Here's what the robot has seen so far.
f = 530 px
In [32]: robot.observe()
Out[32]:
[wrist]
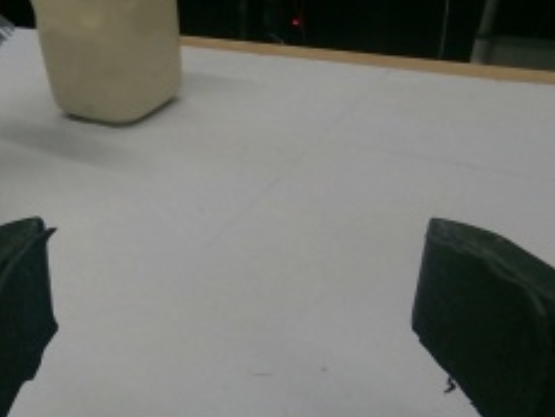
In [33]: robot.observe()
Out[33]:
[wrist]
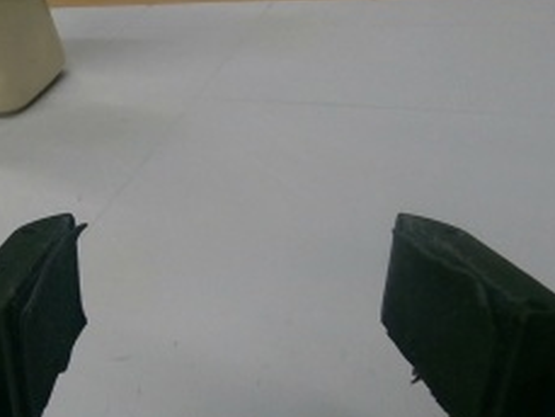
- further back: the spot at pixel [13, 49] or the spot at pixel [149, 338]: The spot at pixel [13, 49]
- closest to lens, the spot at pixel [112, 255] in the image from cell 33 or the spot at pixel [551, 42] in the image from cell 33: The spot at pixel [112, 255] in the image from cell 33
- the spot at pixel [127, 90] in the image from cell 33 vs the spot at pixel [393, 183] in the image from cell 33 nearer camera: The spot at pixel [393, 183] in the image from cell 33
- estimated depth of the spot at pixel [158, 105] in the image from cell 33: 340 millimetres
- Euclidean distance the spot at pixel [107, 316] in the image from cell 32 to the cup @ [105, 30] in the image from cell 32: 201 millimetres
